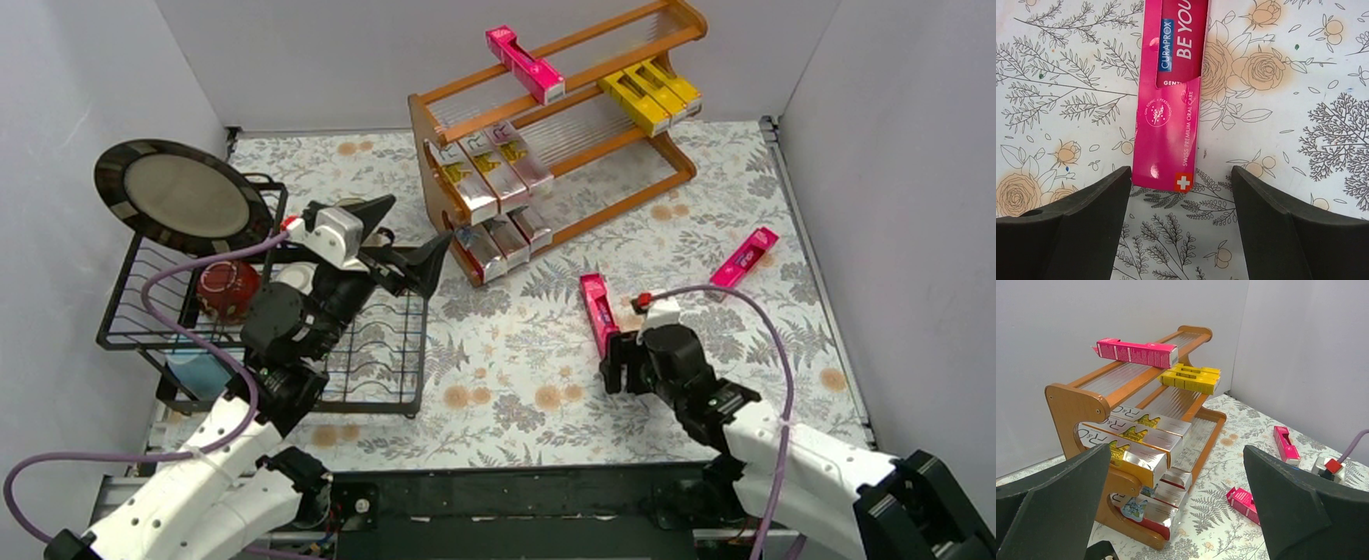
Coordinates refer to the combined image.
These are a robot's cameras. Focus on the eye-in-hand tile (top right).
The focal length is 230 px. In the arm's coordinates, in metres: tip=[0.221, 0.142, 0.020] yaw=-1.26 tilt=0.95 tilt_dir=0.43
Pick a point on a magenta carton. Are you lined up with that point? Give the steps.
Magenta carton: at (1171, 110)
Where the gripper would land if it went straight down: (1180, 171)
Error right in the image ≈ -0.002 m
Error up in the image ≈ 0.035 m
Image right, in the arm's axes = (cos(yaw), sin(yaw)) = (cos(-1.26), sin(-1.26)) = (0.306, -0.952)
Image up, in the arm's axes = (-sin(yaw), cos(yaw)) = (0.952, 0.306)
Move = error right × image right + error up × image up = -0.002 × (0.306, -0.952) + 0.035 × (0.952, 0.306) = (0.033, 0.013) m
New position = tip + move = (0.221, 0.142) + (0.033, 0.013) = (0.254, 0.155) m
Distance to move = √(0.033² + 0.013²) = 0.035 m
Lined up (within 0.02 m)? 0.035 ≥ 0.02, so no
